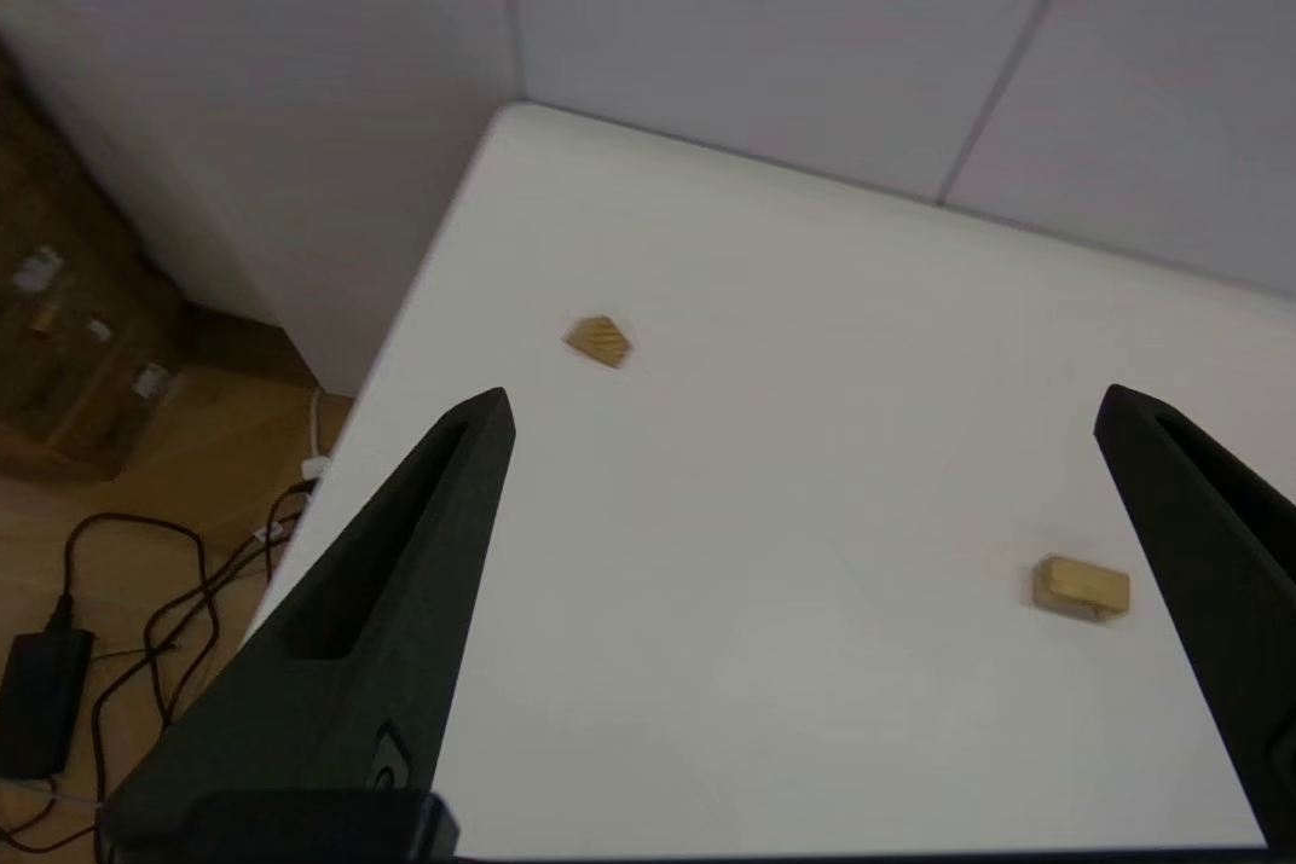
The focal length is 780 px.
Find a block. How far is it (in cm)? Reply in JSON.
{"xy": [1078, 590], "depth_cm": 55.5}
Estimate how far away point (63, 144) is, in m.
0.975
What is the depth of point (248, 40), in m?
0.720
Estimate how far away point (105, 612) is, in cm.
115.3
